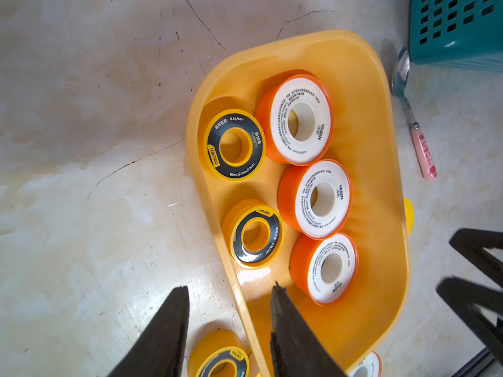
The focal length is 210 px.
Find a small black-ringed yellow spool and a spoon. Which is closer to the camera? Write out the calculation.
Small black-ringed yellow spool: at (219, 356), depth ≈ 18.2 cm
Spoon: at (401, 66), depth ≈ 24.7 cm
Depths: 18.2 < 24.7
Answer: small black-ringed yellow spool
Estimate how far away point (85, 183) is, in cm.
14.6
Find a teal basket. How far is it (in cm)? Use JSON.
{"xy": [462, 33], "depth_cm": 21.0}
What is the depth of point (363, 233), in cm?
21.3
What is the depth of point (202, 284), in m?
0.187
